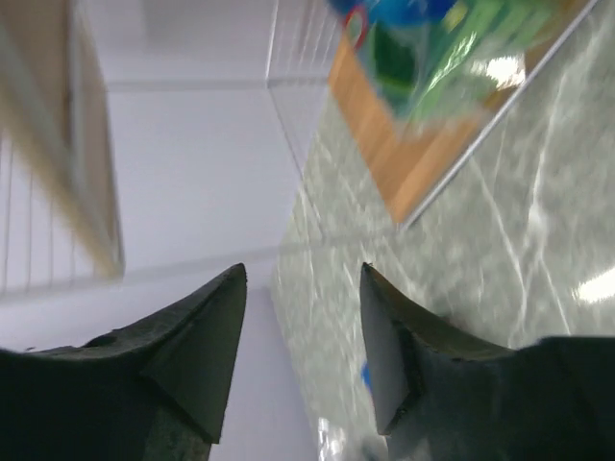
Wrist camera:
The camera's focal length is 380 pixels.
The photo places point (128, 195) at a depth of 0.50 m.
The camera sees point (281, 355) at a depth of 0.91 m.
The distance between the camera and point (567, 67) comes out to 0.19 m.
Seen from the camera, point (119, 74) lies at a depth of 0.36 m.
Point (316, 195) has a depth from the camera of 0.54 m.
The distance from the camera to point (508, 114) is 0.23 m.
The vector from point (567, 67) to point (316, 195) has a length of 0.37 m.
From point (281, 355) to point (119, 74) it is 0.72 m.
